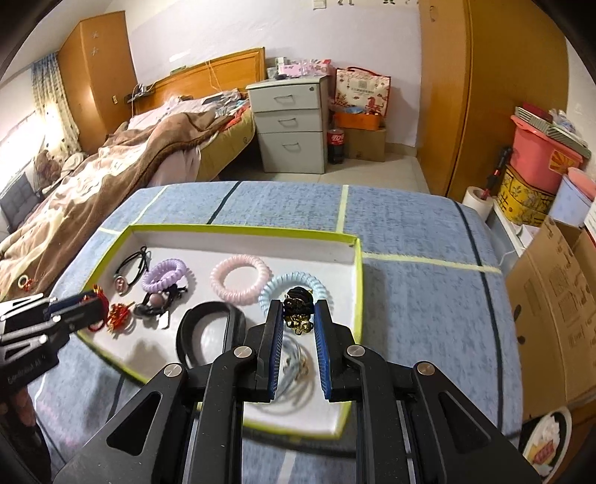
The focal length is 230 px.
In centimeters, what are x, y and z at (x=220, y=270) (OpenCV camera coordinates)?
(-7.0, 1.9, 20.2)

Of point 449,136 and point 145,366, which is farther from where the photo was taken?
point 449,136

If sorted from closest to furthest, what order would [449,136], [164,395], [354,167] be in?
[164,395]
[449,136]
[354,167]

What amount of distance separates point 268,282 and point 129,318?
5.82 inches

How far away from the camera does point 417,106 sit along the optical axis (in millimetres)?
1163

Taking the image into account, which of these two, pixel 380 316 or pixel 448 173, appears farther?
pixel 448 173

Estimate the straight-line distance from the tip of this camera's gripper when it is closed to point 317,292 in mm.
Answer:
48

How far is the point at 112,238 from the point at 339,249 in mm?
338

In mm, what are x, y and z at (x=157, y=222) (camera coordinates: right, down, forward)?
(-198, -39, 283)

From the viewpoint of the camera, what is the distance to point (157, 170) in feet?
2.015

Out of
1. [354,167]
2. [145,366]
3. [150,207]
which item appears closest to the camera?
[145,366]

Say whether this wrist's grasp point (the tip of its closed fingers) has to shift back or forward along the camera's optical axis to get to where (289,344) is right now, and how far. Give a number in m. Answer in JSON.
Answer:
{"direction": "forward", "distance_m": 0.021}

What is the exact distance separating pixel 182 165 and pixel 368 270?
778mm

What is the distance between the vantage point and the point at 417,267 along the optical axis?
0.617 ft

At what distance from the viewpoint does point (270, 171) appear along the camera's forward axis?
1358mm

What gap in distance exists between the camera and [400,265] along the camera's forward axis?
7.59 inches

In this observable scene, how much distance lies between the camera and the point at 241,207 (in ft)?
0.901

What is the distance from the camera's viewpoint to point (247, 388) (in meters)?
0.062

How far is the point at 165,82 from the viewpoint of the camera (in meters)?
1.330

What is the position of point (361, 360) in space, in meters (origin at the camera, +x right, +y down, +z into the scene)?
(0.023, 0.038, 0.070)

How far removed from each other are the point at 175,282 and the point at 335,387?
17.5 centimetres

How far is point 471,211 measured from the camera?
0.233 m

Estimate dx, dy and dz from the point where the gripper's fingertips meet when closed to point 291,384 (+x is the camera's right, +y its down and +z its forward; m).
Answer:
(-0.004, 0.053, 0.005)

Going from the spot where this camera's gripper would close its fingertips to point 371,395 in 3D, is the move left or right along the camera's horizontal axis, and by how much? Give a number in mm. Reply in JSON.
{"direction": "right", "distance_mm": 21}

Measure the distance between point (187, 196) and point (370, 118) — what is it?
127.1 centimetres

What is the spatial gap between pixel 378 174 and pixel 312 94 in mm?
609

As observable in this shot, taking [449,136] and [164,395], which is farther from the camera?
[449,136]
